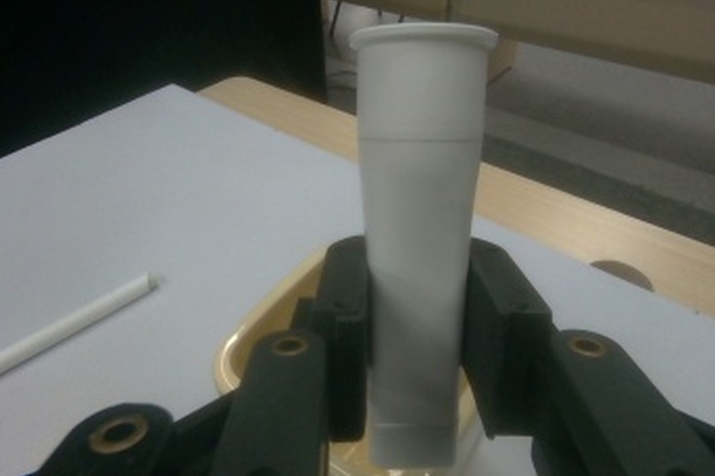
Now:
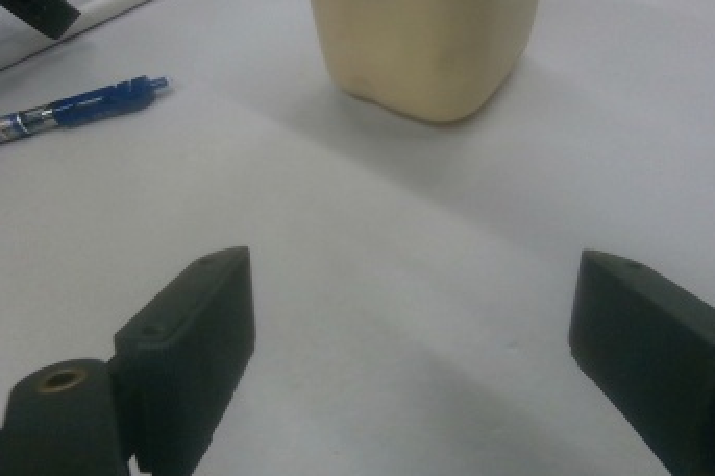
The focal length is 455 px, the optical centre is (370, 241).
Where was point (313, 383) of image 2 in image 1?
out of view
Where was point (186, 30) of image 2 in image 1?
[142, 364]
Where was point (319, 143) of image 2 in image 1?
out of view
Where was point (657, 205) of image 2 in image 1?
out of view
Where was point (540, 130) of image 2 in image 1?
out of view
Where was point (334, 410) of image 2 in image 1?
out of view
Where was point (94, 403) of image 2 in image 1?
on the gripper
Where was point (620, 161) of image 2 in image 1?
out of view
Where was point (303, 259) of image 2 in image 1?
out of view
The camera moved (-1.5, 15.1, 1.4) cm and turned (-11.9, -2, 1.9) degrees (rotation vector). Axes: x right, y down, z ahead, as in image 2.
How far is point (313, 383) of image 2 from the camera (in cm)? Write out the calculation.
Same point in image 1: out of view, so can't triangulate
Depth by eye ≈ 14.9 cm
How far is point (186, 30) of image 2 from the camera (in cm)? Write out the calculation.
Same point in image 1: (142, 364)
Lens distortion: small
Corrected for the turn = (142, 364) rotated by (11.9, 2, -1.9) degrees = (171, 272)
Shift in y = 272 - 30 = 242 px
Pixels from centre = 272 - 241 = 31 px
Depth = (focal length × move down - pixels from centre × move ahead) / shift = (455 × 15.1 - 31 × 1.4) / 242 = (6870.5 - 43.4) / 242 = 6827.1 / 242 = 28.2 cm
